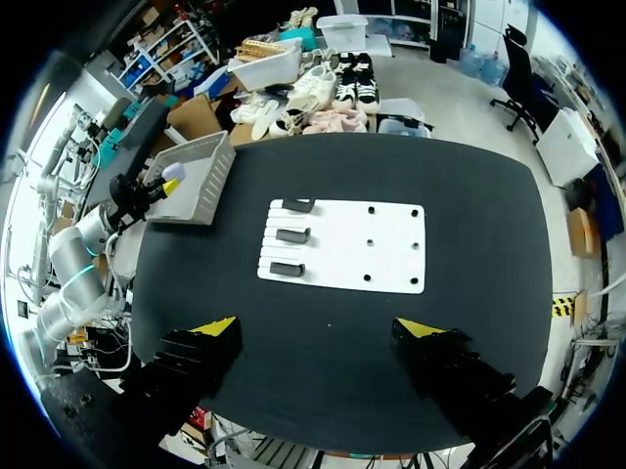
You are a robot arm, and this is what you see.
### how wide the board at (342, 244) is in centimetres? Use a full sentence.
The real-world width of the board at (342, 244) is close to 16 cm.

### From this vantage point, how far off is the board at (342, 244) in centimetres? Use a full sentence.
The board at (342, 244) has a depth from the camera of 36 cm.

